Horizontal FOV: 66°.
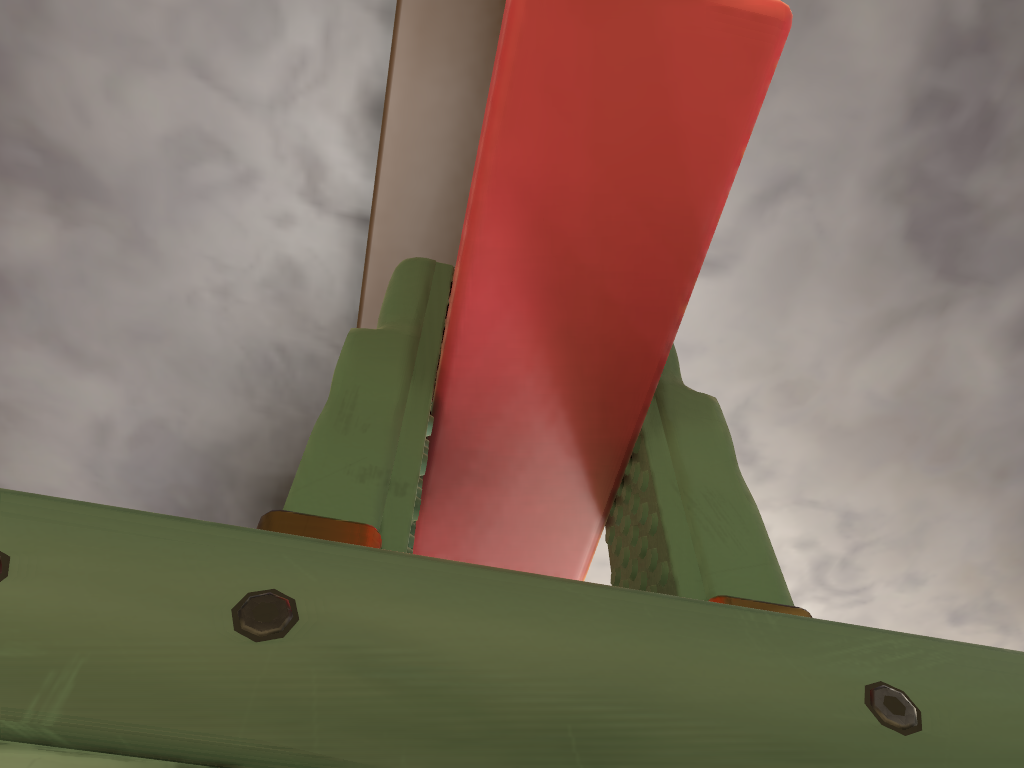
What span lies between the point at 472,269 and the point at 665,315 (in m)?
0.03

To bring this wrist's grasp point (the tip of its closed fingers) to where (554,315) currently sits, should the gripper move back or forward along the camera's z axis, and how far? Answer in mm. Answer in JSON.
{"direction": "back", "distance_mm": 51}

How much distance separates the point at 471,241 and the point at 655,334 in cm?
2.7

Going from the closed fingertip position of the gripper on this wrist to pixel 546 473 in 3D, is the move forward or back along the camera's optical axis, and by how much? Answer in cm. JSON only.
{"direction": "back", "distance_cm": 3.7}

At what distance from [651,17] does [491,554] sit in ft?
0.26

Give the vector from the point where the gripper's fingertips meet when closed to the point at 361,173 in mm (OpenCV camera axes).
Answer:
(-52, -58, 108)

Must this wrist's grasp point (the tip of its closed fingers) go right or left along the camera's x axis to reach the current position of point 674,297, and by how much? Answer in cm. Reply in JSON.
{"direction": "right", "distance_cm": 1.8}

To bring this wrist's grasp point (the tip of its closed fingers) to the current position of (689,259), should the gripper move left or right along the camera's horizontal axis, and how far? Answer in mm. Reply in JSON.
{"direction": "right", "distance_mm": 20}

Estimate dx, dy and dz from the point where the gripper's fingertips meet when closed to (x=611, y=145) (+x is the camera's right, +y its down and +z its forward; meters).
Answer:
(0.009, -0.016, -0.063)

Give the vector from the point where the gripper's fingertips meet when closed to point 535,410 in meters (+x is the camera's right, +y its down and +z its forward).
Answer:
(0.001, 0.015, -0.043)

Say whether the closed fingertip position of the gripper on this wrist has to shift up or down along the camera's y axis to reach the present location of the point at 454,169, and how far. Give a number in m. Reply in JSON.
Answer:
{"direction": "up", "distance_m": 0.057}

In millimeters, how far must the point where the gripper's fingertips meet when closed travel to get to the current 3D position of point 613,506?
46

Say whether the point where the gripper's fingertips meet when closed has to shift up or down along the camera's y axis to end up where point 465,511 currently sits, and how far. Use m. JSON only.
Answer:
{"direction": "down", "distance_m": 0.031}

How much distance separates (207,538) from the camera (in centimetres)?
6.3

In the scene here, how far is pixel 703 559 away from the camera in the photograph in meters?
0.09

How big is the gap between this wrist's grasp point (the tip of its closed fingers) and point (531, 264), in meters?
0.06

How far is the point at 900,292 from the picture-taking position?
0.28 m

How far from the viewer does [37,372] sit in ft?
1.01

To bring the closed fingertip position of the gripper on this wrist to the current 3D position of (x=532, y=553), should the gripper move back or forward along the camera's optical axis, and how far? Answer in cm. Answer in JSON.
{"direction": "back", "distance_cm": 2.9}

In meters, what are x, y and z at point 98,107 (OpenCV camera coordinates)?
(-0.132, -0.088, 0.250)
